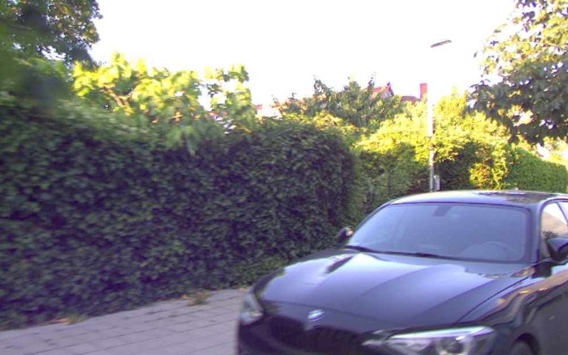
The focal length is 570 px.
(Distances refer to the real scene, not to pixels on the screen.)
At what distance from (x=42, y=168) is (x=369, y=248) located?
3398 millimetres

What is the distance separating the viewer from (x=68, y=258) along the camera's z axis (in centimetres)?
607

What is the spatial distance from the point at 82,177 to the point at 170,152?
4.45 ft

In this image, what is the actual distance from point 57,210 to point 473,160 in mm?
12344

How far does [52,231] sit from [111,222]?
0.71 metres

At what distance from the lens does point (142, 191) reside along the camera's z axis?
6.90 metres

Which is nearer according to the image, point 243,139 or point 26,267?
point 26,267

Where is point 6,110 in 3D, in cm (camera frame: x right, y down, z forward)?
(-280, -65, 538)

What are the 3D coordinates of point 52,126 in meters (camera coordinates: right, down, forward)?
(-2.48, -0.53, 5.80)

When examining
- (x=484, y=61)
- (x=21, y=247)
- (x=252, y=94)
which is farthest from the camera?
(x=484, y=61)

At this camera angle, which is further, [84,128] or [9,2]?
[84,128]

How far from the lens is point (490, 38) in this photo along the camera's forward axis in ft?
34.1

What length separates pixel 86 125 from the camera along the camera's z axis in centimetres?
617

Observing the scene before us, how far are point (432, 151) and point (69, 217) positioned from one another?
31.9 ft

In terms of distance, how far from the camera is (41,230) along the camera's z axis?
233 inches

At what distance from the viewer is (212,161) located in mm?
8064

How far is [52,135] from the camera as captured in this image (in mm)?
5758

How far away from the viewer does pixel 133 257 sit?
275 inches

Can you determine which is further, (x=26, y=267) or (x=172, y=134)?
(x=172, y=134)

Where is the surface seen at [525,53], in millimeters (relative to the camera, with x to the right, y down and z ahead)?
(3741, -1902, 10075)

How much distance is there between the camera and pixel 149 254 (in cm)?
708

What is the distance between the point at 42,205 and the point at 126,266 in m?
1.37

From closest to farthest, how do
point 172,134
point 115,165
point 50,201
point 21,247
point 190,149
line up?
1. point 21,247
2. point 50,201
3. point 115,165
4. point 172,134
5. point 190,149
